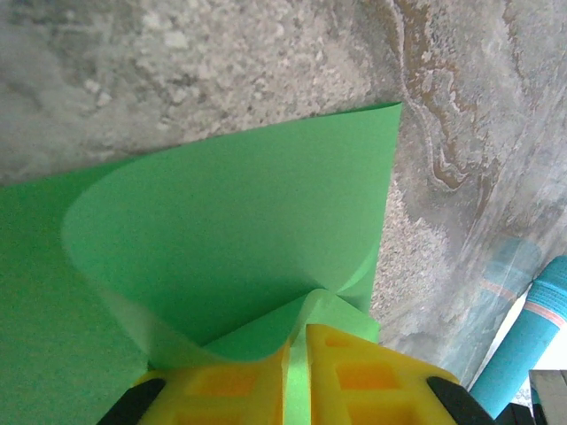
Can you tell how far the paper near (239, 221) is from the camera?
A) 6.6 centimeters
B) 13.3 centimeters
A)
Compute the depth of pixel (474, 311) in camera coordinates.
A) 23.6 centimeters
B) 10.9 centimeters
C) 16.0 centimeters
D) 34.7 centimeters
A)
I'd like to know the distance between the marker near (532, 328) and pixel (306, 223).
A) 37.2 centimeters
B) 8.6 centimeters
C) 4.1 centimeters
D) 17.9 centimeters
A)
is the camera less than 10 centimeters away from pixel (89, 80)
A) Yes
B) No
A)
The marker near (532, 328) is less than 22 centimeters from camera, true?
A) No
B) Yes
A)
Please tell me the depth of pixel (394, 28) as seen from the camera.
A) 4.0 centimeters
B) 1.1 centimeters
C) 2.2 centimeters
D) 7.6 centimeters
D)
How much greater is the camera distance to pixel (507, 350) than to pixel (206, 387)?
A) 28.5 centimeters
B) 53.4 centimeters
A)
